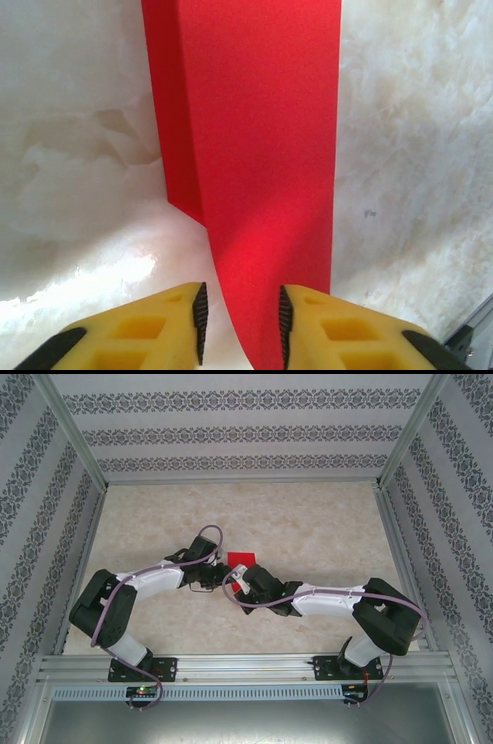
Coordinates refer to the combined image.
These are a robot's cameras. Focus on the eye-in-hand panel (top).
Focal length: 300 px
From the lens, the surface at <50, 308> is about 4.1 inches away.
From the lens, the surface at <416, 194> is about 9.9 inches away.
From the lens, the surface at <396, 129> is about 8.3 inches away.
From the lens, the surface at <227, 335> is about 6.2 inches away.
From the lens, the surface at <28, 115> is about 3.5 inches away.
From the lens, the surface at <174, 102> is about 3.8 inches away.
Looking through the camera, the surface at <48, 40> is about 3.4 inches away.
